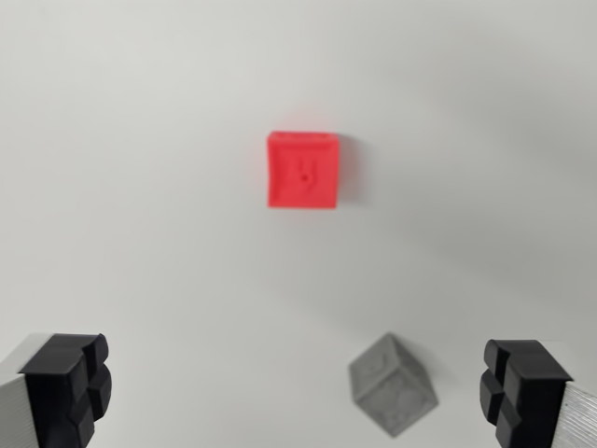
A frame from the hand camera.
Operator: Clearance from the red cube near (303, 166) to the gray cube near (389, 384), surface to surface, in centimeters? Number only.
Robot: 15
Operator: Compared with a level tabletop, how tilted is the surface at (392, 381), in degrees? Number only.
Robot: 3
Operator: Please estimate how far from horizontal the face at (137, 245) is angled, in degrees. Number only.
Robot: 0
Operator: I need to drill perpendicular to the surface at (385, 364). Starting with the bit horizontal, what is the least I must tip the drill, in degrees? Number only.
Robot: 1
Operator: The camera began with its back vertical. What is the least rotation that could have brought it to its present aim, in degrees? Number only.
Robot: 74
